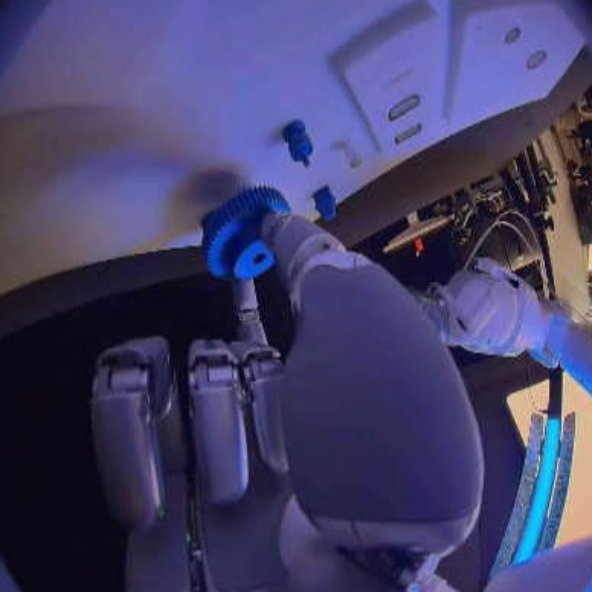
camera range to the surface at <456, 209> (inches): 43
real distance the surface at <290, 159> to the surface at <220, 98> (inches): 3
more remote of the surface at <220, 98> and the surface at <286, 185>: surface at <286, 185>
closest to lens, the surface at <405, 179> or the surface at <434, 220>: surface at <405, 179>
the surface at <162, 159> range from camera (inches): 3
